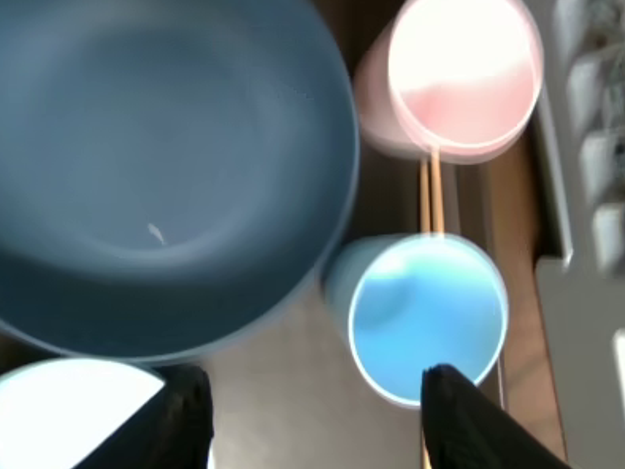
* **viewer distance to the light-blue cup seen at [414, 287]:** 12.0 inches
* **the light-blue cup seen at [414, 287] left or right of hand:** right
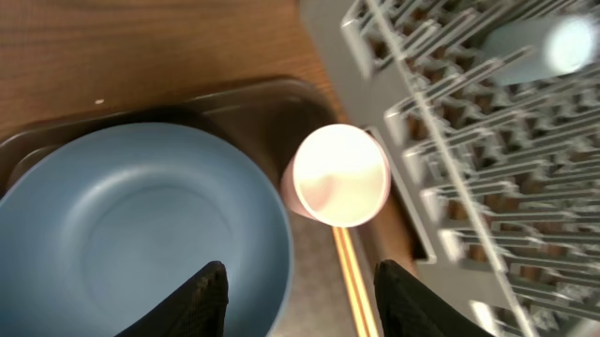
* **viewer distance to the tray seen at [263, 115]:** 12.0 inches
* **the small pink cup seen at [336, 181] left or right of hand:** right
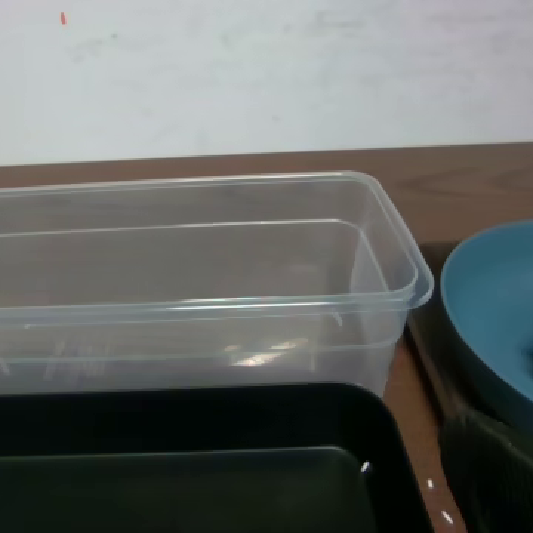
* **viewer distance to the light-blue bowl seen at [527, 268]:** 13.3 inches
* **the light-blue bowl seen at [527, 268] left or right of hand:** right
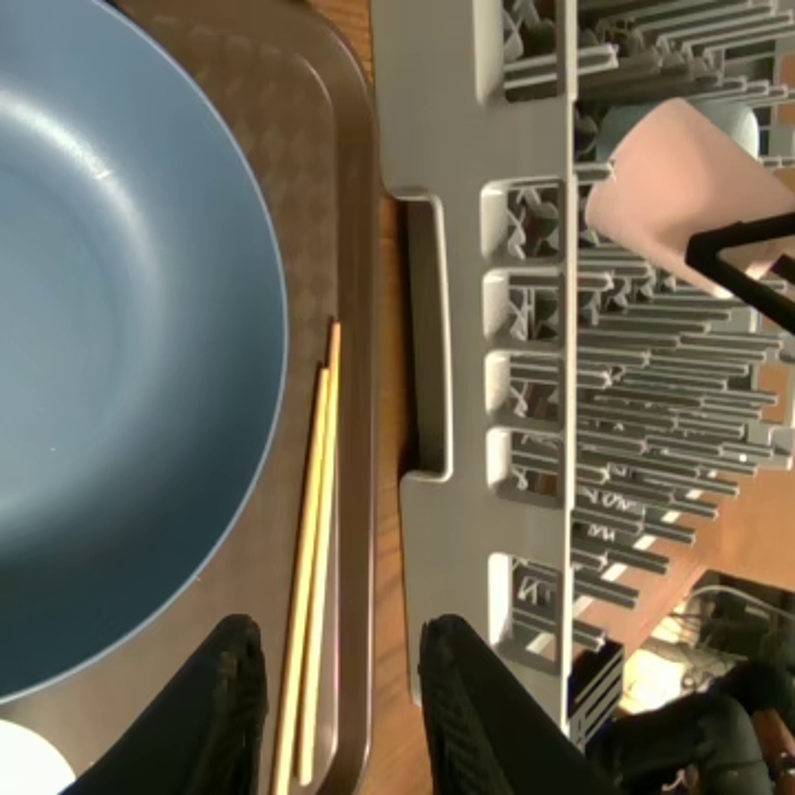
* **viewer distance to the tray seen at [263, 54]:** 11.7 inches
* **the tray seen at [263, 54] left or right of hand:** left
